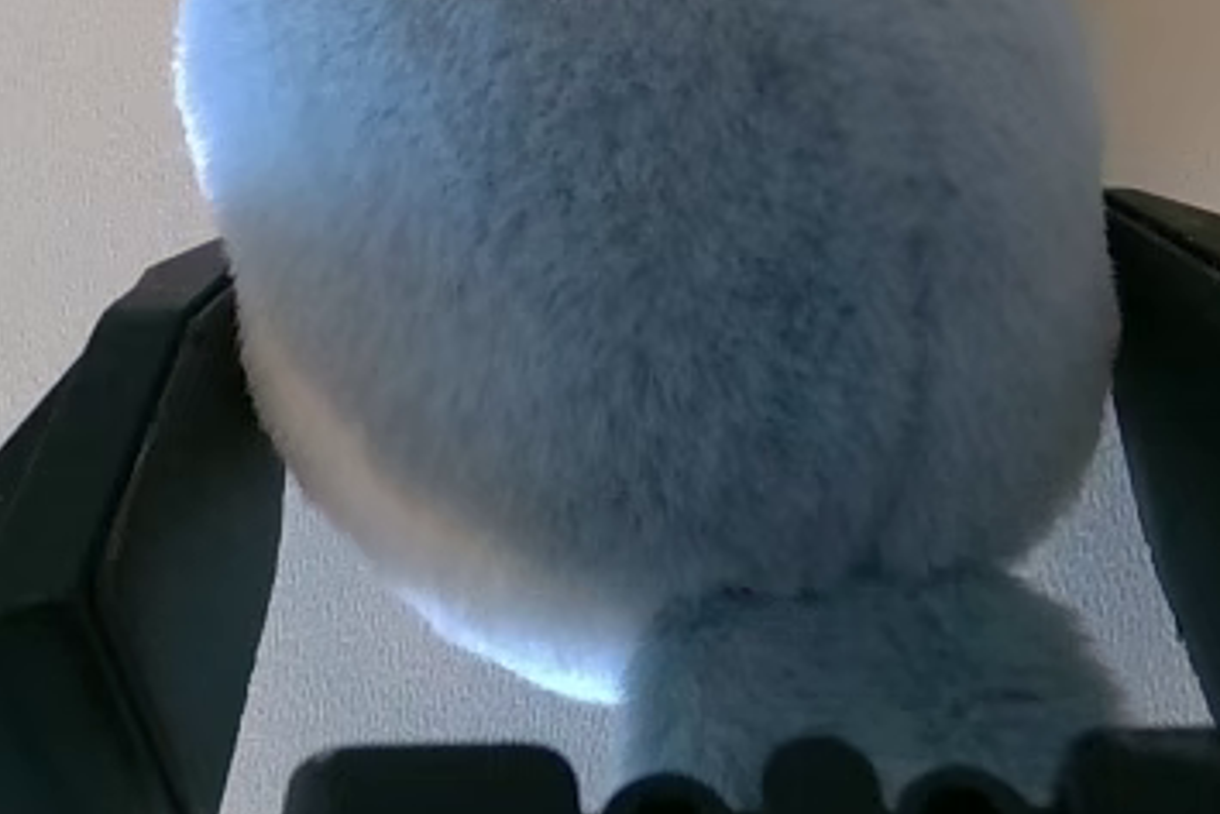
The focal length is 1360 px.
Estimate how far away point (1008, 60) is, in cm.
9.8
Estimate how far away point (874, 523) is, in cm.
8.9
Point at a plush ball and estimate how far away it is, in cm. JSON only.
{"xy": [640, 91], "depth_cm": 9.3}
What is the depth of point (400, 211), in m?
0.094
